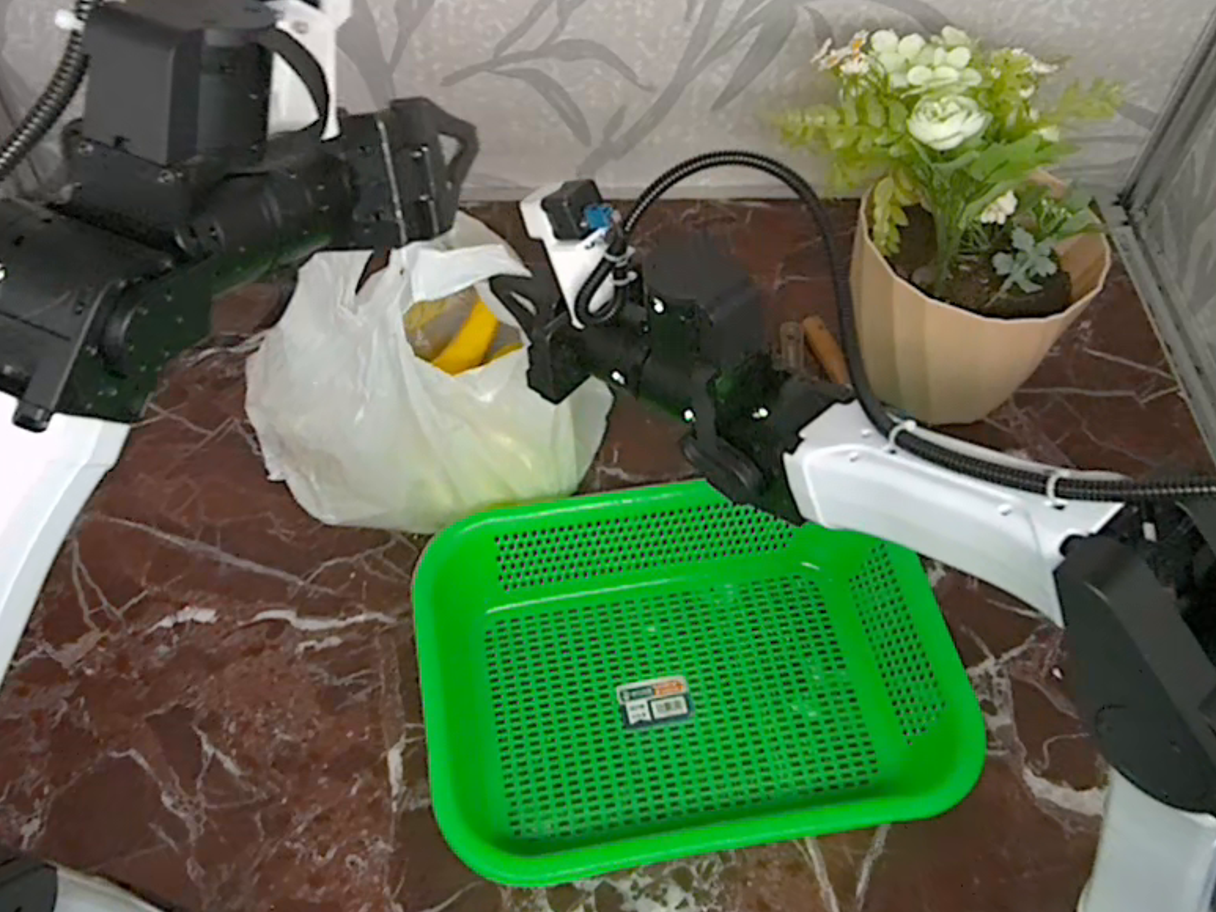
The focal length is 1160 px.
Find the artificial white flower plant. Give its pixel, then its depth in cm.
(949, 139), 85.7 cm
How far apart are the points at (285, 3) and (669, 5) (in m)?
0.64
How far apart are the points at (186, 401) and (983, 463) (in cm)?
73.2
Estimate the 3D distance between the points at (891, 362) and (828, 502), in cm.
38.1
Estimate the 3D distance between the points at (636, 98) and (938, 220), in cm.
35.6
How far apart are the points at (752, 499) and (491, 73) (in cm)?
61.2
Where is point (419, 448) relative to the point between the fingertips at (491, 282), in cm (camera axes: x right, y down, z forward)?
-5.6, 12.6, 2.9
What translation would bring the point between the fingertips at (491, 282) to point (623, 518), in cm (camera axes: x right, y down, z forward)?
10.0, 18.1, 4.7
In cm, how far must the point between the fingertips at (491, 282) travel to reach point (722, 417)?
22.7
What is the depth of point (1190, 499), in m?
0.51
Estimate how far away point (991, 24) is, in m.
1.12
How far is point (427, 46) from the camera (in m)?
1.13
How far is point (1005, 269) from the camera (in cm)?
98.3
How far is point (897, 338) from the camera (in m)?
0.97
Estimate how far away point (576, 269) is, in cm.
75.2
